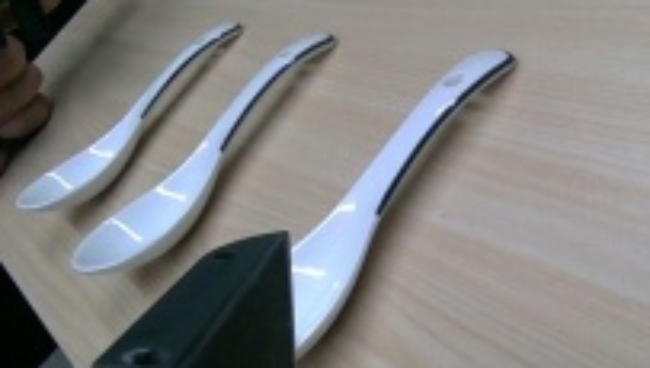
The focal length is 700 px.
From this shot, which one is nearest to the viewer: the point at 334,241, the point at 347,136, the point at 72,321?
the point at 334,241

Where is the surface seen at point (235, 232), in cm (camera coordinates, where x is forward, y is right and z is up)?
(26.3, -3.1, -1.8)

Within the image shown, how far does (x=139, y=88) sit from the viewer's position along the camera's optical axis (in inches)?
16.53

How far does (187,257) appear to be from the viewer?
27.4 cm

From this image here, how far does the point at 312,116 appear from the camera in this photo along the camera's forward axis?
0.277 metres

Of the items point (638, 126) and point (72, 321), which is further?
point (72, 321)

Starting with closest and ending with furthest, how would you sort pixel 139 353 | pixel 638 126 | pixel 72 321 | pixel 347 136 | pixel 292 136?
1. pixel 139 353
2. pixel 638 126
3. pixel 347 136
4. pixel 292 136
5. pixel 72 321

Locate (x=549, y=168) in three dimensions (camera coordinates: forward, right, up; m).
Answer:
(0.180, 0.060, 0.004)

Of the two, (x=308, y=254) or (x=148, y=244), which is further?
(x=148, y=244)

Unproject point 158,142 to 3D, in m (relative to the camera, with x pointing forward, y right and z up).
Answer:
(0.357, -0.078, 0.019)

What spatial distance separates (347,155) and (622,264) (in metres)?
0.118

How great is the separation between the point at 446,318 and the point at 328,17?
185 millimetres

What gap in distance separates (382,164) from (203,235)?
9.5 centimetres

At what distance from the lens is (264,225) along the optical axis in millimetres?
254

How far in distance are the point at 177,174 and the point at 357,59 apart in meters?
0.085

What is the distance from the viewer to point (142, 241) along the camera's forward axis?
0.272m

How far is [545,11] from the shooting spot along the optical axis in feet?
0.724

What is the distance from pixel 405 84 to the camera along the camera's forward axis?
9.80 inches

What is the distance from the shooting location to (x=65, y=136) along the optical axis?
45.3 cm

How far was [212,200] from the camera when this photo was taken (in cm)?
28.8

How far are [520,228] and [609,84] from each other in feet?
0.161

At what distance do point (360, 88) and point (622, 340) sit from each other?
0.509 ft

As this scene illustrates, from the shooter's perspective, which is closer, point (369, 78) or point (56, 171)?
point (369, 78)
